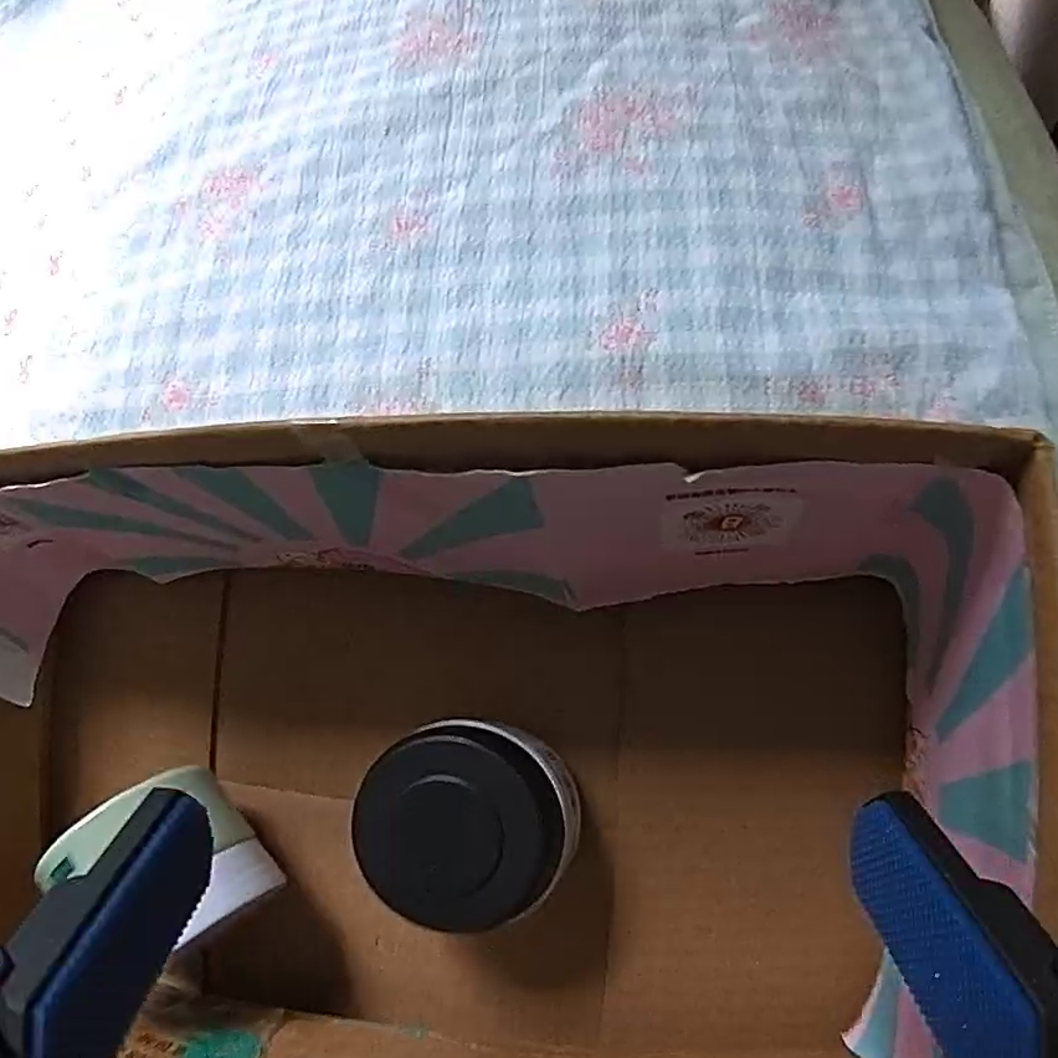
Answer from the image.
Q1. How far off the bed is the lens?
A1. 22.4 cm

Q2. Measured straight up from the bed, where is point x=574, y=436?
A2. 9.7 cm

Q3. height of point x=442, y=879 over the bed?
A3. 4.6 cm

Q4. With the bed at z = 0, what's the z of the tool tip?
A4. 9.3 cm

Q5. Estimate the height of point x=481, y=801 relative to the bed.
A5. 4.7 cm

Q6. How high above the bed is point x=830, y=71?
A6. 0.0 cm

